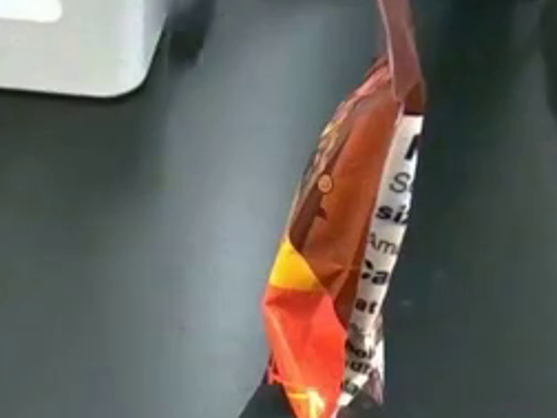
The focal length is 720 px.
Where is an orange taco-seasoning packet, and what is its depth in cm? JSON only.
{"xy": [337, 253], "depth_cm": 9.5}
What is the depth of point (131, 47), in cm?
38.8
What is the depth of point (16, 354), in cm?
30.0
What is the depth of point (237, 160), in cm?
38.3
